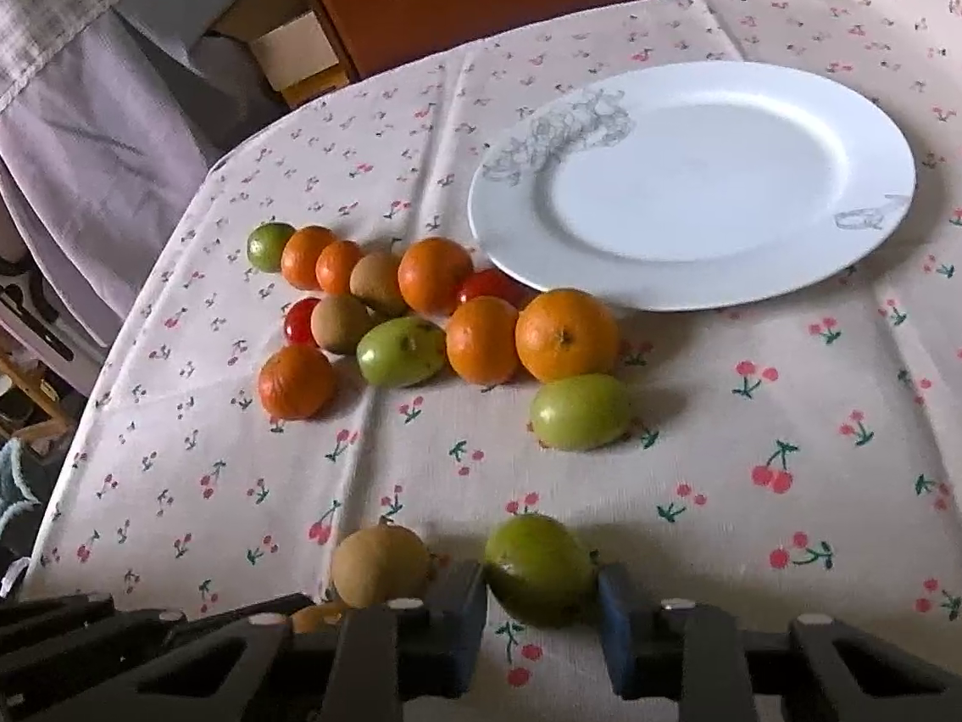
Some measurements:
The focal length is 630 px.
### Which is at less depth: the green fruit at pixel 586,411 or the white plate at pixel 680,184?
the green fruit

### Is the breadth of the green fruit at pixel 586,411 smaller than 0.01 m? (Y/N)
N

